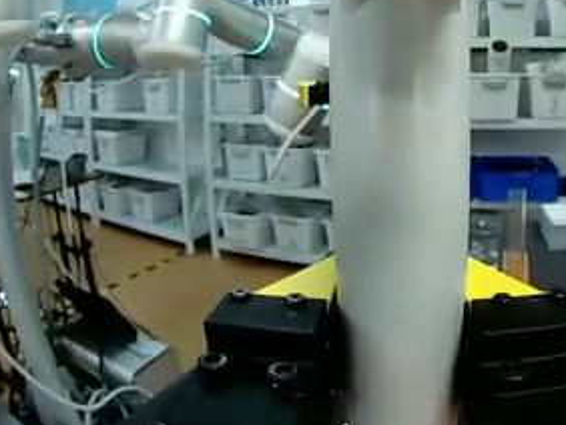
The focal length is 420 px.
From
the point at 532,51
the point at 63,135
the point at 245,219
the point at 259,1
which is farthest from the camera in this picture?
the point at 63,135

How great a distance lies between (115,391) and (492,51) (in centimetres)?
198.4

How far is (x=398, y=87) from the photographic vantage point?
0.218ft

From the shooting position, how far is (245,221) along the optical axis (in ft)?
8.73

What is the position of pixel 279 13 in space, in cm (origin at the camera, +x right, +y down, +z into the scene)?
(-5.6, -116.4, 232.5)

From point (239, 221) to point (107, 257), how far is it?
1080 mm

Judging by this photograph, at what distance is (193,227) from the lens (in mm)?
3098

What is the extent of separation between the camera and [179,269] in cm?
273.5

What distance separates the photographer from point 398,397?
8.8 centimetres

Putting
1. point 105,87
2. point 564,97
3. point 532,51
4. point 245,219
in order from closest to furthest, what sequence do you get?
point 564,97 → point 532,51 → point 245,219 → point 105,87

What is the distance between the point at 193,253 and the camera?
3005mm

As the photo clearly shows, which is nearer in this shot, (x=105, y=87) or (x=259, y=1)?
(x=259, y=1)

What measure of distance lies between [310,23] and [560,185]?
1.68 meters

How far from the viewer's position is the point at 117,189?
335.9 centimetres

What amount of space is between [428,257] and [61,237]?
2.04 metres

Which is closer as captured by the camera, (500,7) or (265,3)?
(500,7)

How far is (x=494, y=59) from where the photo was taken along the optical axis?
168.8 cm

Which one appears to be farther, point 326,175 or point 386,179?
point 326,175

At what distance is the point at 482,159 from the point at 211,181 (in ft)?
5.72

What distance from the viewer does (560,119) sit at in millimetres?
1711

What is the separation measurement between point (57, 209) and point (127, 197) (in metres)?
1.62

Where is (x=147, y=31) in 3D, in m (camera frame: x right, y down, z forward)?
(-0.284, -0.330, 0.754)

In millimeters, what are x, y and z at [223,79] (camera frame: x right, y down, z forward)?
(-394, -811, 2571)
